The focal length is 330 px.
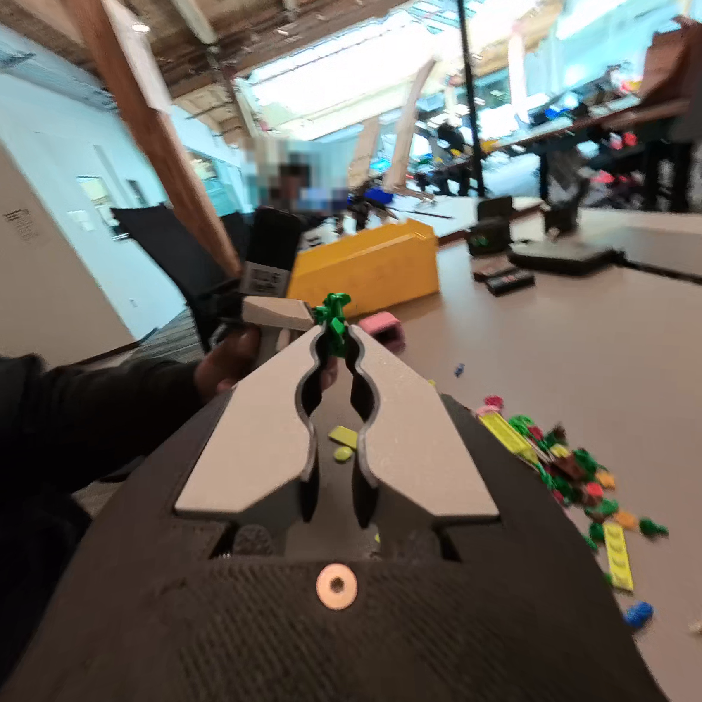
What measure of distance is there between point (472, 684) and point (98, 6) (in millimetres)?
2298

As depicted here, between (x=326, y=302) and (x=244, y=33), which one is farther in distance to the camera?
(x=244, y=33)

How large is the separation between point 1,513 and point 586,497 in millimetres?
425

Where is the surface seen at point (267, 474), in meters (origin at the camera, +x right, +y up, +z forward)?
(-0.018, -0.026, 0.070)

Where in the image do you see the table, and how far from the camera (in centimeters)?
(586,367), 30.3 centimeters

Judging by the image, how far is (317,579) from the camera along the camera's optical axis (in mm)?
50

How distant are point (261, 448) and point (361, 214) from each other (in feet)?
4.058

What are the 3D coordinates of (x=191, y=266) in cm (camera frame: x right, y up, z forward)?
(-66.7, 34.9, 135.7)

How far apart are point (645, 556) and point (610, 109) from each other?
274.6cm

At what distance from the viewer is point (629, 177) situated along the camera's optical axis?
8.806 ft

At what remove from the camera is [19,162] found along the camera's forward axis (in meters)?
3.078

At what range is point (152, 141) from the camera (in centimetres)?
163.0

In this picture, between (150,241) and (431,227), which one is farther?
(150,241)

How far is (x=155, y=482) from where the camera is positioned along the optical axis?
6.7 centimetres

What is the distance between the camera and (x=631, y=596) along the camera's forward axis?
6.28 inches

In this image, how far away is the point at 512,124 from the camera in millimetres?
5160

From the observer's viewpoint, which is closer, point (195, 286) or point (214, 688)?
point (214, 688)

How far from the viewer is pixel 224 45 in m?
4.841
